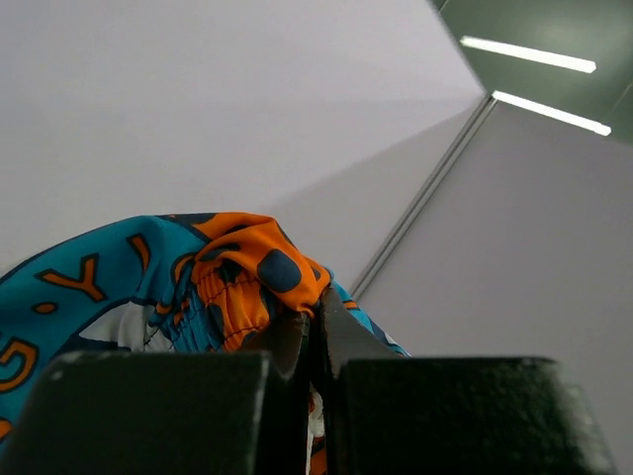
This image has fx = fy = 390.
### the camera and the surface at [325, 246] less than 20 inches apart? (Y/N)
N

### the camera and the surface at [102, 40] less than 10 inches apart? (Y/N)
N

### the camera and the surface at [119, 59] less than 9 inches apart? (Y/N)
N

### the camera and the surface at [135, 66] less than 50 inches apart? (Y/N)
Y

### the camera and the surface at [476, 354] less than 20 inches apart? (Y/N)
N

